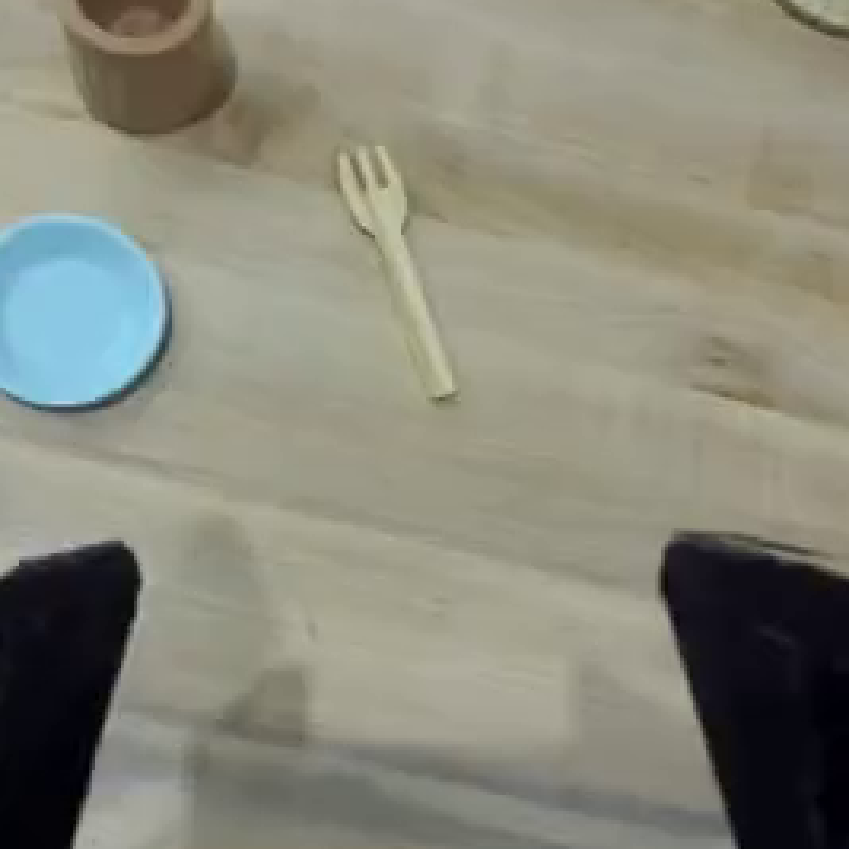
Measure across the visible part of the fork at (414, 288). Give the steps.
Real span ≈ 11.2 cm
Edges: (354, 148), (457, 388)
Span in the image = √((457 − 354)² + (388 − 148)²) = 261 px
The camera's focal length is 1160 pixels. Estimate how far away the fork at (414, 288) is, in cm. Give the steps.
Distance = focal length × real span / span in the image = 1160 × 11.2 / 261 = 49.8 cm
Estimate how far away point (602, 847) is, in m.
0.444
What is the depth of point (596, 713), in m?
0.455
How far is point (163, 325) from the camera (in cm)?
45.5
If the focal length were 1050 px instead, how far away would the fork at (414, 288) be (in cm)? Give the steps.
Distance = focal length × real span / span in the image = 1050 × 11.2 / 261 = 45.1 cm
